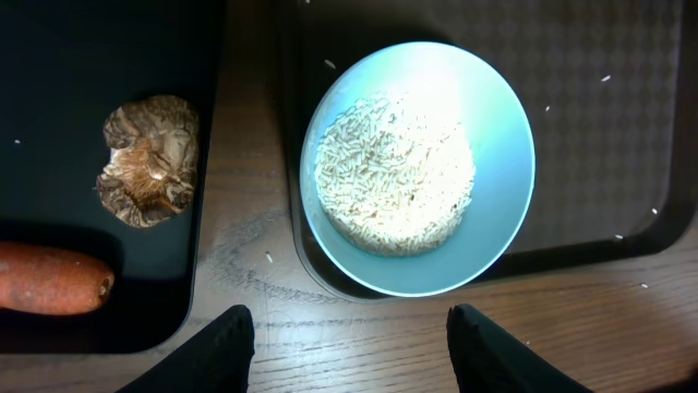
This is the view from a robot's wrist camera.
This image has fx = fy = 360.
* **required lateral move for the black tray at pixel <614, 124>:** right
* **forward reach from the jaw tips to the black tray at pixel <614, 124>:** 0.18 m
